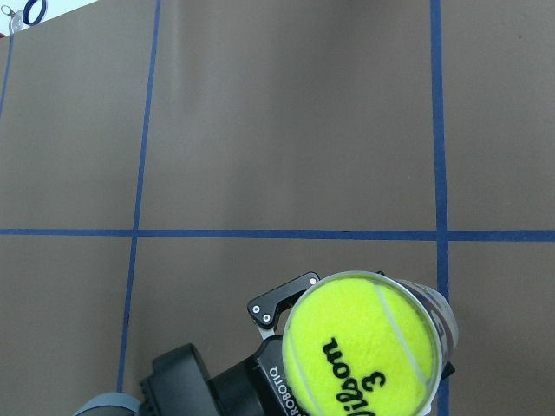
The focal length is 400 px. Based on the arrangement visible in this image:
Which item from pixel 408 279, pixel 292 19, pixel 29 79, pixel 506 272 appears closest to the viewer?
pixel 506 272

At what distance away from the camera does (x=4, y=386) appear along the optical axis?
64.3cm

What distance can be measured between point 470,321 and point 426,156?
6.27 inches

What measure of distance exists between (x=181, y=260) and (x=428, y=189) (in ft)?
1.02

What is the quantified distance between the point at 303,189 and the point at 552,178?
0.24 m

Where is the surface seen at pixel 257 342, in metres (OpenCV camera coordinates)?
(-0.023, 0.153, 0.450)

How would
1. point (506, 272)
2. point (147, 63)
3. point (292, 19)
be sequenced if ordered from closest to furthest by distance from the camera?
point (506, 272), point (292, 19), point (147, 63)

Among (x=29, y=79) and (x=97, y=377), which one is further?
(x=29, y=79)

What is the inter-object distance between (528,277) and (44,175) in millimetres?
710

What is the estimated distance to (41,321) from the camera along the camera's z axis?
627 millimetres

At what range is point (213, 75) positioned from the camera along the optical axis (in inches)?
21.28

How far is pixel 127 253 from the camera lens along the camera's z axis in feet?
1.85

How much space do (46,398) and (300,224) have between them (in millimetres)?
479

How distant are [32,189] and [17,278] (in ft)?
0.50

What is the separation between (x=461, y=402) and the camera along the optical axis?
35.0cm

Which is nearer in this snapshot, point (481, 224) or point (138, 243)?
point (481, 224)

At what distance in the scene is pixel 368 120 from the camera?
0.43 meters

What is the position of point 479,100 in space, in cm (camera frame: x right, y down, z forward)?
(19.3, -10.2, 38.2)

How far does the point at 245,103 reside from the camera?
20.03 inches

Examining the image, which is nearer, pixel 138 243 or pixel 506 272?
pixel 506 272

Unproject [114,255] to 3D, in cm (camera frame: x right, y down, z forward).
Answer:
(-23.6, 7.0, 57.6)

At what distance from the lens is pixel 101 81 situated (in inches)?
25.56

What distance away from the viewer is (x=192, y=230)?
518 mm
